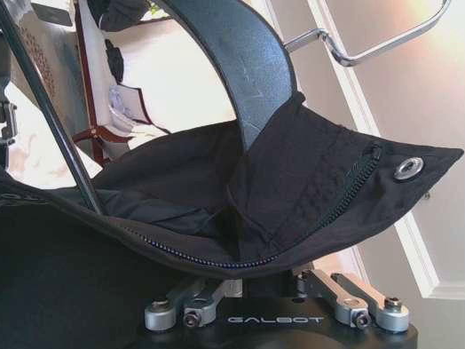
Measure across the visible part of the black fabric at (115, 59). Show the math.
Real size ≈ 49.2 cm
Edge pixels: (110, 41), (121, 82)
Apparent size = sqrt((121 - 110)^2 + (82 - 41)^2) = 42 px
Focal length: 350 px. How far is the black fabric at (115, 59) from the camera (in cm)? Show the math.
Distance from the camera = focal length * real size / apparent size = 350 * 49.2 / 42 = 410.0 cm
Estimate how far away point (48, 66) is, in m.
3.052
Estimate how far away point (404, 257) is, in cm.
285.5
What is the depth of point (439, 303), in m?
2.521
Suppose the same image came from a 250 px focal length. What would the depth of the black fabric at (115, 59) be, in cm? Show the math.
Distance from the camera = focal length * real size / apparent size = 250 * 49.2 / 42 = 292.9 cm
